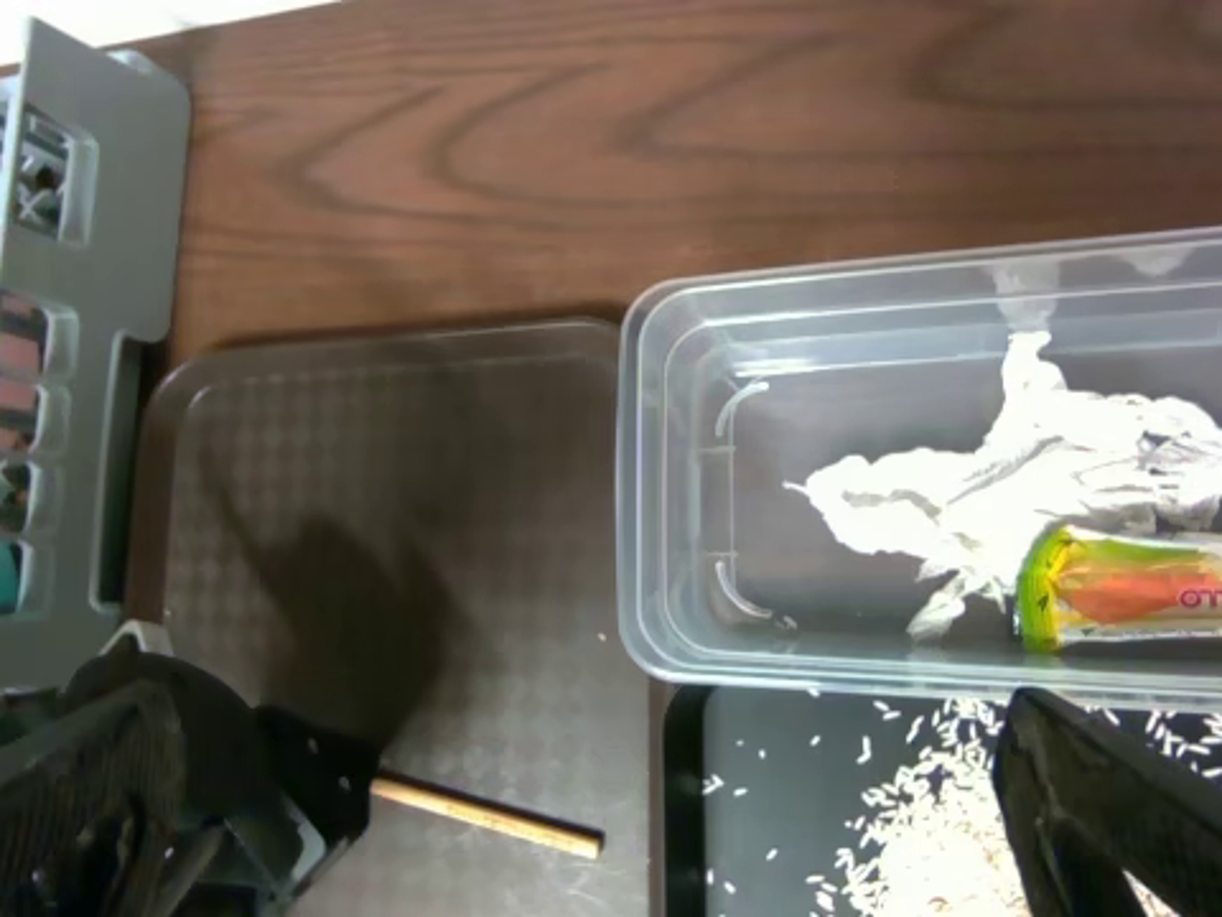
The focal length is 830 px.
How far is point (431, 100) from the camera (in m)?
0.444
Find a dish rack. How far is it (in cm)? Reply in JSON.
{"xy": [29, 161], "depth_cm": 41.1}
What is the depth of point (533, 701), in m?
0.377
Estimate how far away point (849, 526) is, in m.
0.334
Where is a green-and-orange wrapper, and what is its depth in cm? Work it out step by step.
Pixel: (1113, 587)
Opposite edges: (1207, 536), (1207, 635)
Span in the image = 635 - 536 = 99 px
Actual span ≈ 3.4 cm
Distance from the camera = focal length × actual span / span in the image = 830 × 3.4 / 99 = 28.5 cm
